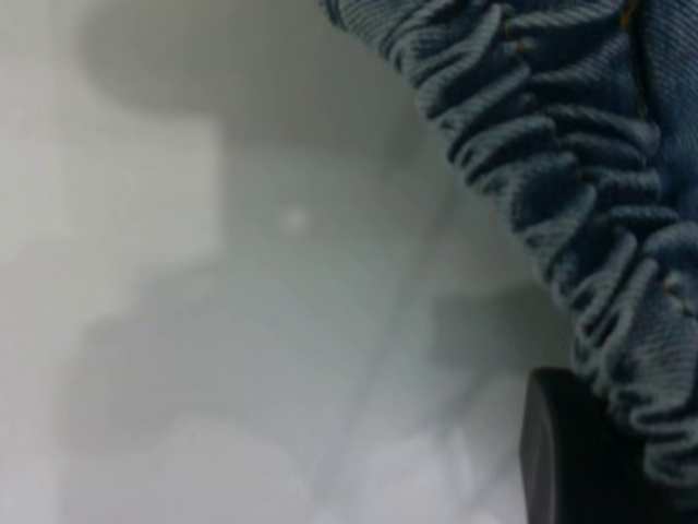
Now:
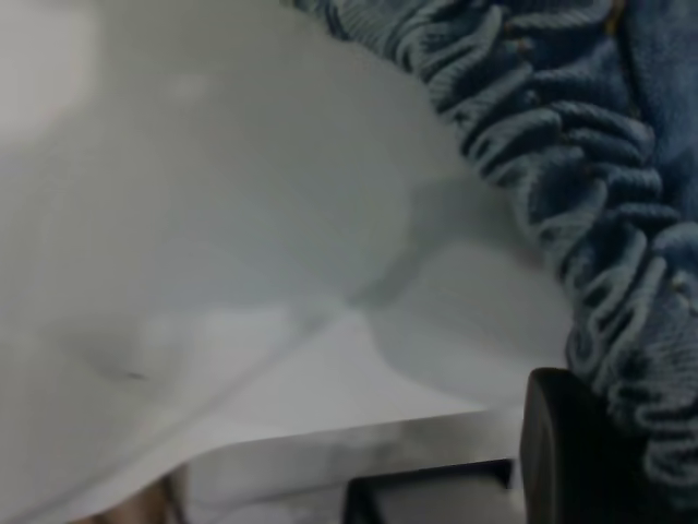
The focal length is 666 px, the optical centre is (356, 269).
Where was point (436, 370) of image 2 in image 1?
out of view
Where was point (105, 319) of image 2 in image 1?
out of view
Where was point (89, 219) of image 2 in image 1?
out of view
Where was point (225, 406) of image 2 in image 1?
out of view
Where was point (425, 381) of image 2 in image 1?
out of view
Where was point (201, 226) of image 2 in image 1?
out of view
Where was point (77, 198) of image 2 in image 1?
out of view
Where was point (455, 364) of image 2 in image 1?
out of view
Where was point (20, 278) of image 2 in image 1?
out of view
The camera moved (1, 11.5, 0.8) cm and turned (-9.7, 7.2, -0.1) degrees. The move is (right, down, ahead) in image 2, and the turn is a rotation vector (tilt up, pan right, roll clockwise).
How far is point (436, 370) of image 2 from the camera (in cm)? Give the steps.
Same point in image 1: out of view, so can't triangulate
Depth by eye ≈ 27.4 cm
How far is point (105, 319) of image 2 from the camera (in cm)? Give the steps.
Same point in image 1: out of view, so can't triangulate
Depth by eye ≈ 22.3 cm
